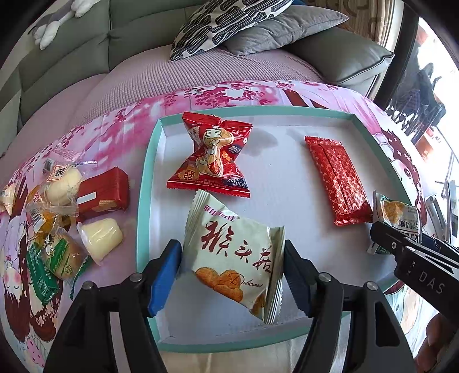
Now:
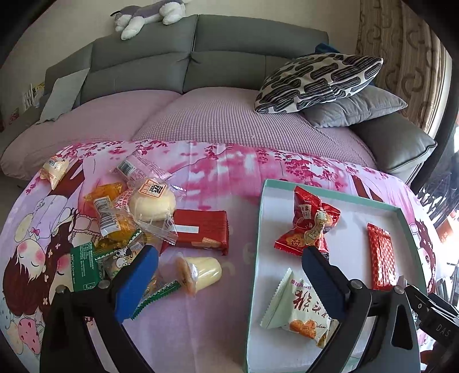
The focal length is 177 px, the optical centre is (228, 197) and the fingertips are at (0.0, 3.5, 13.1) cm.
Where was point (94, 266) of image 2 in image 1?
[38, 262]
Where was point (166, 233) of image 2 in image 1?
[71, 209]
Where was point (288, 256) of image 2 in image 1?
[186, 194]
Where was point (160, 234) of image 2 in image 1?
[66, 211]
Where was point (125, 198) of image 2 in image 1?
[38, 192]
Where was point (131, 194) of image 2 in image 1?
[42, 186]
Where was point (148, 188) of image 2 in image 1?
[53, 174]
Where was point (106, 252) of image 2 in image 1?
[41, 246]
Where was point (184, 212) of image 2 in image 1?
[86, 183]
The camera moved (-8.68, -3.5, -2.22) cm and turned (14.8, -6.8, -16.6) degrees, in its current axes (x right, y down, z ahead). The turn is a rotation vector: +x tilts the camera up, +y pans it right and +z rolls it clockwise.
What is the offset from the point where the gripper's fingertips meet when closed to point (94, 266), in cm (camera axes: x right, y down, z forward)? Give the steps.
Same point in image 1: (38, 262)
Lens distortion: too large to triangulate
Estimated depth ~ 13.5 cm
Right of the camera ~ -14.2 cm
Down from the camera ~ 7.3 cm
From the fingertips = (right, down, depth) - fingertips = (-14.2, 7.3, 13.5) - (0.0, 3.5, 13.1) = (-14.2, 3.8, 0.4) cm
Between the fingers? no
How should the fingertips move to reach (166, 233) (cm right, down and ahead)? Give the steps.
Same point in image 1: (71, 209)
Lens distortion: too large to triangulate
Estimated depth ~ 16.5 cm
Right of the camera ~ -6.2 cm
Down from the camera ~ 3.6 cm
From the fingertips = (right, down, depth) - fingertips = (-6.2, 3.6, 16.5) - (0.0, 3.5, 13.1) = (-6.2, 0.1, 3.4) cm
Between the fingers? no
